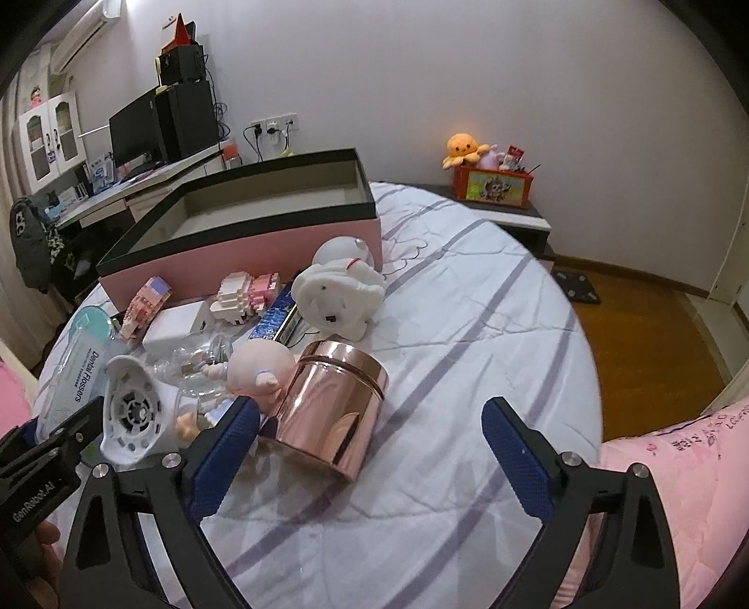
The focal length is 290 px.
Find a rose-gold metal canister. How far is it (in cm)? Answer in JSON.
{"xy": [326, 417], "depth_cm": 10.5}
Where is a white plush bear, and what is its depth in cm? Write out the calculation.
Pixel: (336, 294)
Opposite edges: (302, 272), (374, 313)
Span in pixels = sqrt((374 - 302)^2 + (313 - 272)^2) = 83 px
Physical span: about 4.9 cm
Depth = focal length * physical span / span in pixels = 290 * 4.9 / 83 = 17.1 cm
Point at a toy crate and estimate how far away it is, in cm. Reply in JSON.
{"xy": [508, 189], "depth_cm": 102.2}
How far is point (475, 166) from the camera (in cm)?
99.4
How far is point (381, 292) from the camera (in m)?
0.164
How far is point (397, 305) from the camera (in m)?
0.201
